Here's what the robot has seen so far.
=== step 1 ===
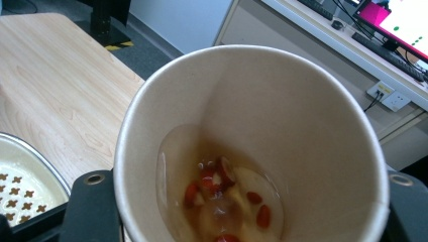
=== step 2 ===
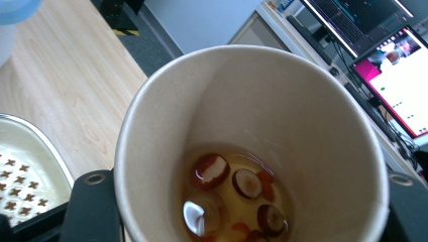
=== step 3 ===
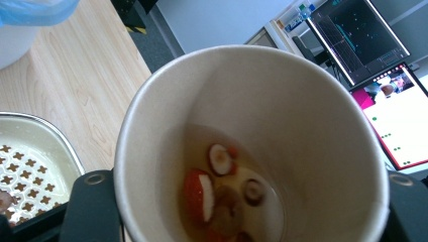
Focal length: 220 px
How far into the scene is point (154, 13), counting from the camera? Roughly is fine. 1780 mm
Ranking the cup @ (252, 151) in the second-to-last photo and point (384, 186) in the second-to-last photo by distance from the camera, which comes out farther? the cup @ (252, 151) in the second-to-last photo
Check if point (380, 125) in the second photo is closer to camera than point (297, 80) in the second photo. no
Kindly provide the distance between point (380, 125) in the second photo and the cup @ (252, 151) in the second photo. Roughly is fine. 1482 mm
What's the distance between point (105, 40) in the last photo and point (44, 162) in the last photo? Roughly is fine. 361 mm
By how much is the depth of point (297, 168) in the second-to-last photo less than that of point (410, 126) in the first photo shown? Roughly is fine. 1029 mm
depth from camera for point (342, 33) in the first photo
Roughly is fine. 1208 mm
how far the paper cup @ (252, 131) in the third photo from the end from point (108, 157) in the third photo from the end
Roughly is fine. 310 mm
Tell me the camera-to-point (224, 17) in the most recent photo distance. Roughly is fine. 1478 mm
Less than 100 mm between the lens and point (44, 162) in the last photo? no
